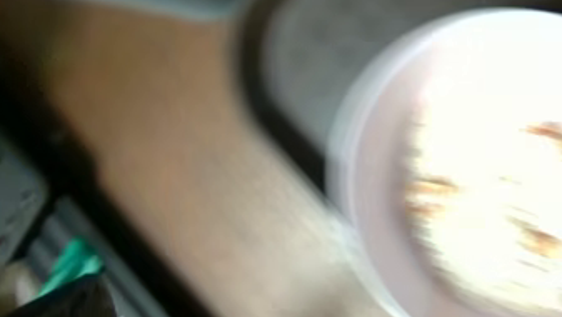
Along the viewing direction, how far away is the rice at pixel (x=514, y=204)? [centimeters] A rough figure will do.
20 centimeters
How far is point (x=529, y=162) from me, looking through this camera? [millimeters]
193 millimeters
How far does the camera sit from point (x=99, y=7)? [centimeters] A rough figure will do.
31 centimeters
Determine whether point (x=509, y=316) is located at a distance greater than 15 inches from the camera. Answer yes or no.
no
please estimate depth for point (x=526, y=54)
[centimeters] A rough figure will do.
18 centimeters
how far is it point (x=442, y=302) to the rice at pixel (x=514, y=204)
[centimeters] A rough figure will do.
5 centimeters
